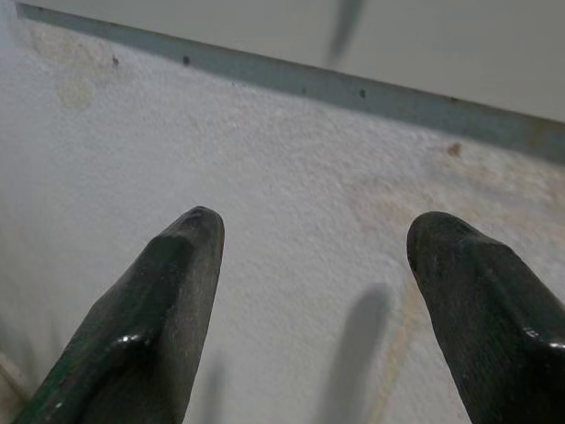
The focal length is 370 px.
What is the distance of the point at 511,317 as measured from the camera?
60 millimetres

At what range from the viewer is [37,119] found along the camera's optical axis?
27.6 centimetres

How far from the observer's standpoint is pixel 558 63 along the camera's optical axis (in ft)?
0.286

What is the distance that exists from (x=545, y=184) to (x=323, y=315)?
0.104 m

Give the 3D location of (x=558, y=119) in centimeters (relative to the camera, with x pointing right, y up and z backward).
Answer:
(7.0, 2.3, -9.2)

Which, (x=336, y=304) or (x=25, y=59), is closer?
(x=336, y=304)

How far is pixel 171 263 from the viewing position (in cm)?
6.9

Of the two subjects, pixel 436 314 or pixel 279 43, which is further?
pixel 279 43

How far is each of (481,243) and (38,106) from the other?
299mm

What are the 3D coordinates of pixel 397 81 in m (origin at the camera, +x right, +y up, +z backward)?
(0.035, 0.040, -0.111)

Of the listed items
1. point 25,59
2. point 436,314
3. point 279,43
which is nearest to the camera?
point 436,314

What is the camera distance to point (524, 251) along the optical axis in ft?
0.363

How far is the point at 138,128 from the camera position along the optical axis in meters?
0.204

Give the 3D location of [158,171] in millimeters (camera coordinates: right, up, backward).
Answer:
(-70, 23, -210)

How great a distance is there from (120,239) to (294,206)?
0.556 ft

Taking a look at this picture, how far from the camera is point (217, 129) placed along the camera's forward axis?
0.168 meters

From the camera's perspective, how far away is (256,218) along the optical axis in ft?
0.573

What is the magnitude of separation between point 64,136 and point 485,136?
26.5cm

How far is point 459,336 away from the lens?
75 millimetres

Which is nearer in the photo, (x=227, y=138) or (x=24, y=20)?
(x=227, y=138)

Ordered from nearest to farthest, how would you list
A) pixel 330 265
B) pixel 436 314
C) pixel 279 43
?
pixel 436 314, pixel 279 43, pixel 330 265

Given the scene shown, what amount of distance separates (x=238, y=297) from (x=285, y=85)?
12.0cm
